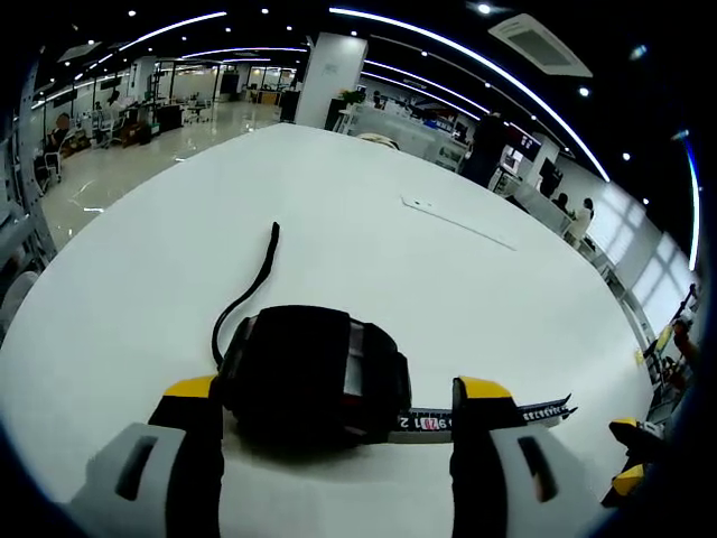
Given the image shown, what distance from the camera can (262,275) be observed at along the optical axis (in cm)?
18.5

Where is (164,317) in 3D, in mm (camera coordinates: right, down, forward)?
(-142, 34, 138)

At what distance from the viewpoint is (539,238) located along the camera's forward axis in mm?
655

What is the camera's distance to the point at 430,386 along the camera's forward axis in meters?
0.160

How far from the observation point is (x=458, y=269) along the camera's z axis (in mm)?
297

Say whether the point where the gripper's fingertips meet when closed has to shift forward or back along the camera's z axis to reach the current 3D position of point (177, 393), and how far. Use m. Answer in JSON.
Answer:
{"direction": "back", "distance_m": 0.039}

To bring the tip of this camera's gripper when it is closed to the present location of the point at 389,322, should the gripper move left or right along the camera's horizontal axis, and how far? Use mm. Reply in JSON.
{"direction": "right", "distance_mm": 31}

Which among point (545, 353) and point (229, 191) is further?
point (229, 191)

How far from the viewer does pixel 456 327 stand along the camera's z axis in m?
0.215

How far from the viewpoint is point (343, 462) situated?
0.353ft

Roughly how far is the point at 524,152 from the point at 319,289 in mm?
3903

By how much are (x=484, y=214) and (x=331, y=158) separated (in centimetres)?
42.8

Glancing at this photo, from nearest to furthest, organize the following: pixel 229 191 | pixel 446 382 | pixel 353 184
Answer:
pixel 446 382
pixel 229 191
pixel 353 184

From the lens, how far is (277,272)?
205mm

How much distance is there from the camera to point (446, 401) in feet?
0.500

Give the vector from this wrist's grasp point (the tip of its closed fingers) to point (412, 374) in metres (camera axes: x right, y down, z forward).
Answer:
(0.045, 0.019, 0.049)

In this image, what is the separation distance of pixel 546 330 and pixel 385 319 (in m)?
0.276

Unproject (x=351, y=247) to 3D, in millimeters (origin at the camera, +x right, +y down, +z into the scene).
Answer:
(2, -30, 264)

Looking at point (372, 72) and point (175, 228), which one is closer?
point (175, 228)

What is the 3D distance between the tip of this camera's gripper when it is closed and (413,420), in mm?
57

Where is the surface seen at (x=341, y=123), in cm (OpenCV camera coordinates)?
(-11.3, -202.8, 273.5)

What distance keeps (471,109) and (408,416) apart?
22.045 ft

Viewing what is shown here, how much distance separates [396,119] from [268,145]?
813 mm

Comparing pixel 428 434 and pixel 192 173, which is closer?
pixel 428 434

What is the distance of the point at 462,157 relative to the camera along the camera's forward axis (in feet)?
8.565

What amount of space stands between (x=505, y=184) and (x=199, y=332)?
13.969 ft

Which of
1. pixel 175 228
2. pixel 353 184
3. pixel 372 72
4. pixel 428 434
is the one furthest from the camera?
pixel 372 72
